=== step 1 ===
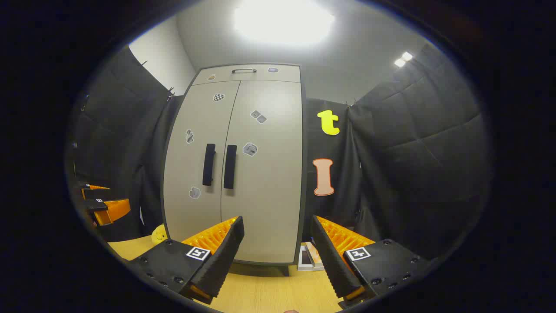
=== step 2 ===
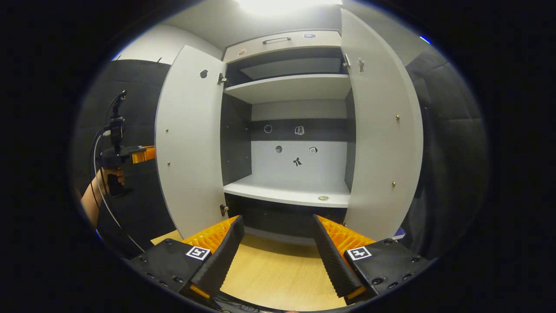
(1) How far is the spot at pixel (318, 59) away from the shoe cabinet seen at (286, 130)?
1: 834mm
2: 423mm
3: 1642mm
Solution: 2
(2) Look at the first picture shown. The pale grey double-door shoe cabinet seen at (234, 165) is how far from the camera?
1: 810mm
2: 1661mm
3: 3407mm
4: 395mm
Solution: 4
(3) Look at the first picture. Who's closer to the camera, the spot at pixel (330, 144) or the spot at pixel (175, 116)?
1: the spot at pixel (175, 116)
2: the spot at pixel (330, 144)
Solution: 1
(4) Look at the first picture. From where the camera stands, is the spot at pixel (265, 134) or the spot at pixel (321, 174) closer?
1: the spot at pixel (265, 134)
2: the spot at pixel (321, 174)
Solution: 1
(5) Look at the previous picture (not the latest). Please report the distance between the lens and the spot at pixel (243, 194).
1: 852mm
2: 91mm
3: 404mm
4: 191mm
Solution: 3
